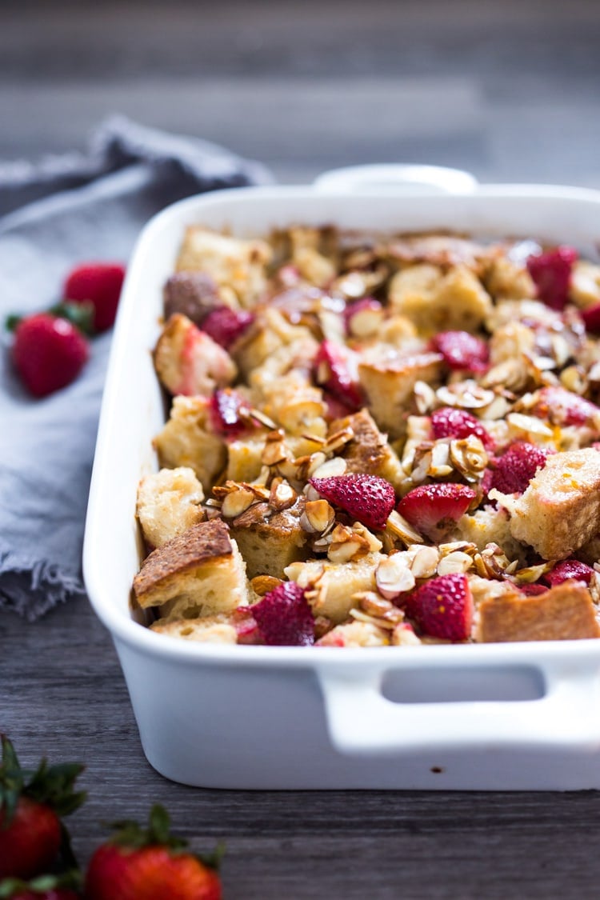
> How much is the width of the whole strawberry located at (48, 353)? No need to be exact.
Close to 0.03 m.
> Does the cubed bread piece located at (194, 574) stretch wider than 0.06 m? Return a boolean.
false
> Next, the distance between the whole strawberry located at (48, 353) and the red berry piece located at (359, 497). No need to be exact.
roughly 0.20 m
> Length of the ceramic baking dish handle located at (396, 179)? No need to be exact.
Estimated 0.08 m.
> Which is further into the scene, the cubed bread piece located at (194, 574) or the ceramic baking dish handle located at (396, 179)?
The ceramic baking dish handle sits farther back.
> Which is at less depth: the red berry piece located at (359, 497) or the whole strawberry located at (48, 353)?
Pretty sure it's the red berry piece.
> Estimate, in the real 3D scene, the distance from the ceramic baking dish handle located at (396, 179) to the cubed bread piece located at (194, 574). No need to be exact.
I get 0.28 m.
